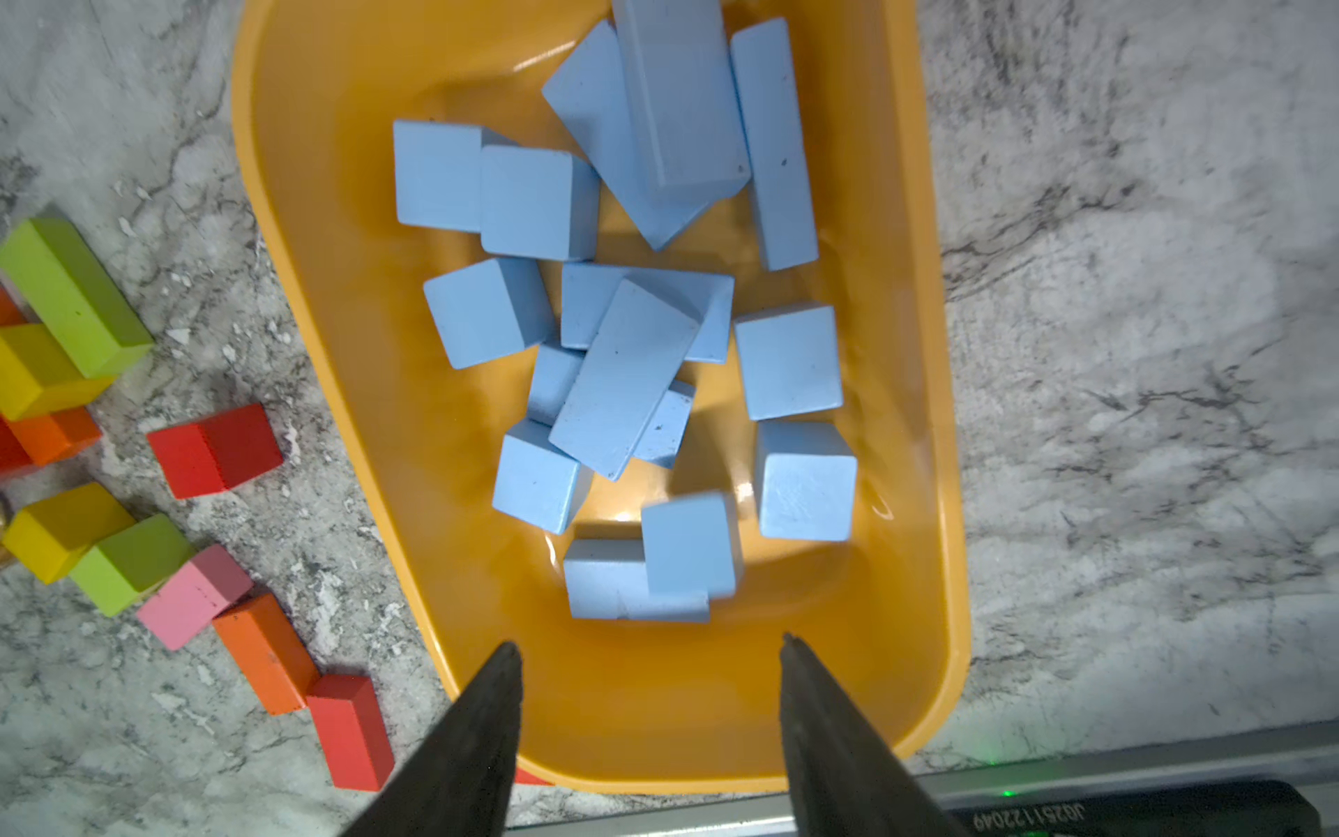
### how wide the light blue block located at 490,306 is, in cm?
3.9 cm

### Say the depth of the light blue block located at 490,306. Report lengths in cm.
15.8 cm

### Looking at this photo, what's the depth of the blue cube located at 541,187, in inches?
5.7 in

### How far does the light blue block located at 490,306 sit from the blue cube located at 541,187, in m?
0.040 m

